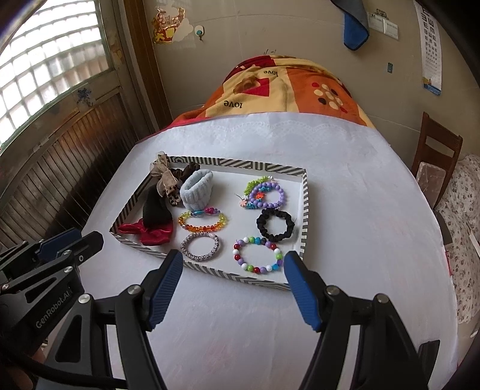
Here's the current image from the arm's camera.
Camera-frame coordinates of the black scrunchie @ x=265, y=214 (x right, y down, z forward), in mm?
(58, 16, 307)
